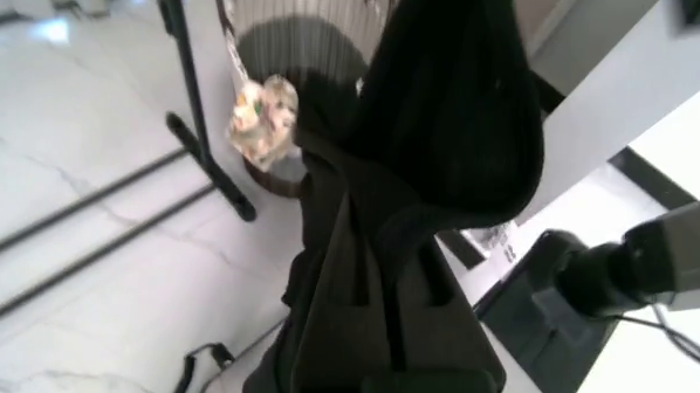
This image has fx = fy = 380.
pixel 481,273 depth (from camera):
1049 millimetres.
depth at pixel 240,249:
952 millimetres.
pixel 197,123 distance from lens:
876 millimetres.
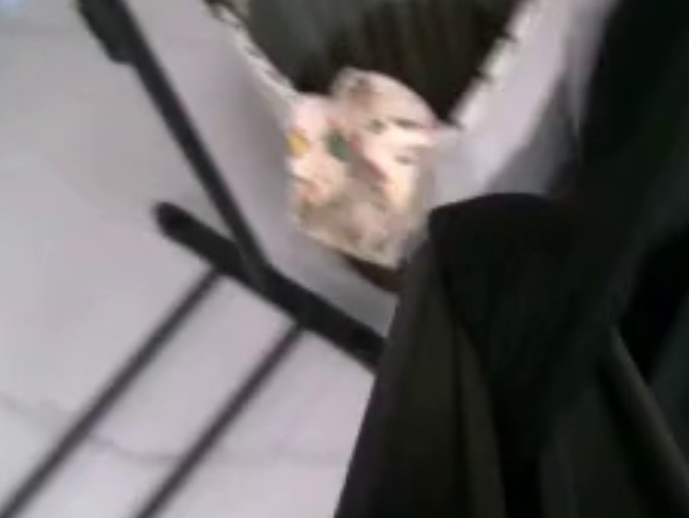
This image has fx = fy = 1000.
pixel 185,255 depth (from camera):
1305 millimetres.
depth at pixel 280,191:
1326 millimetres.
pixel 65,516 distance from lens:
1147 millimetres.
